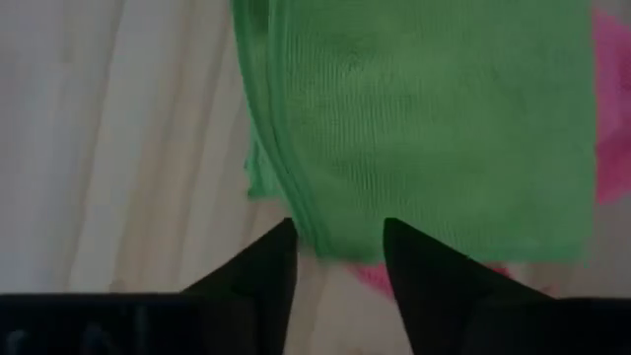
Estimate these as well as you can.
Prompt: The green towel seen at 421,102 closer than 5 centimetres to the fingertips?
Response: no

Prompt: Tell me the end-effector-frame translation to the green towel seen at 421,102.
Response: 4.3 centimetres right; 3.8 centimetres up; 7.0 centimetres forward

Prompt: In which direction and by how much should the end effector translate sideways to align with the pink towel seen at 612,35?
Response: 13.9 centimetres right

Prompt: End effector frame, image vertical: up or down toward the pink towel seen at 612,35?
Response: up

